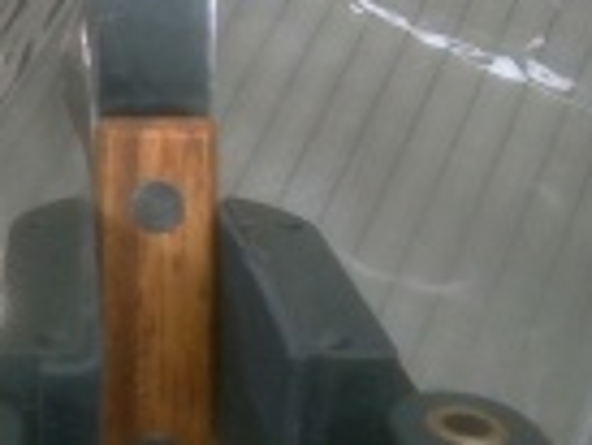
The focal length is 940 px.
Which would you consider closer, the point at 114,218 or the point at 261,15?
the point at 114,218

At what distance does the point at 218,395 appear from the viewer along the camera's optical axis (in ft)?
0.29

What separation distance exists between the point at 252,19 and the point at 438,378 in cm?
9.9

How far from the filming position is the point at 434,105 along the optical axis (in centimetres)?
24.4

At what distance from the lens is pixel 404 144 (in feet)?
0.78

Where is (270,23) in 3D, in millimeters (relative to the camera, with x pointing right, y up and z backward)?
(-7, 51, -244)

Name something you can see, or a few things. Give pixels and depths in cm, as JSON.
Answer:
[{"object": "knife", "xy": [153, 343], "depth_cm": 8.5}]

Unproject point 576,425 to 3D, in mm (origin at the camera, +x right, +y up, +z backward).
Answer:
(58, -43, -220)

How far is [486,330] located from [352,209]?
0.04 m

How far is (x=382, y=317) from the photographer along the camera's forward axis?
0.22m

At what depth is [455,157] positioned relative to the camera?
23.9cm

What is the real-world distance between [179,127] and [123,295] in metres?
0.02

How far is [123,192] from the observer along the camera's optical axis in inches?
3.34

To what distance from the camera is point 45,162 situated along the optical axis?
21.6 cm

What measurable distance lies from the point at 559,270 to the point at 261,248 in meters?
0.16

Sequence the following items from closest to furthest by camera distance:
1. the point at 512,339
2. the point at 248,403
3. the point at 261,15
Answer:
the point at 248,403
the point at 512,339
the point at 261,15

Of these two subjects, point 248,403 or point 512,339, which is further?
point 512,339

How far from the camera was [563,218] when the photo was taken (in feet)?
0.78
